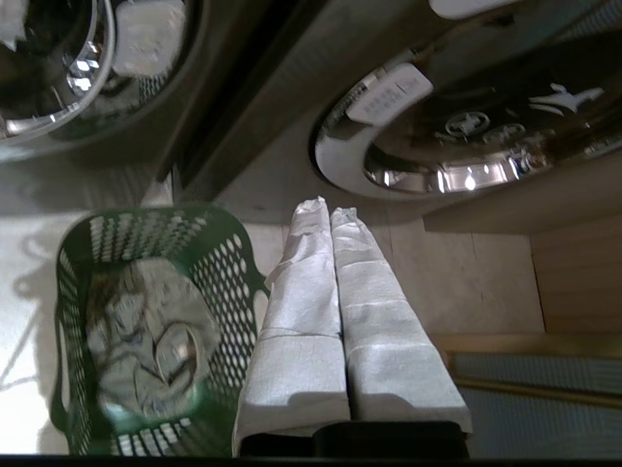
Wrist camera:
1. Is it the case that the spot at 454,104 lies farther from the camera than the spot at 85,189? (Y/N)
N
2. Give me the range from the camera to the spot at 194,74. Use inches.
17.2
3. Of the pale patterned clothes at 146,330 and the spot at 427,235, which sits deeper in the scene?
spot at 427,235
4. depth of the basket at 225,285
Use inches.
28.0
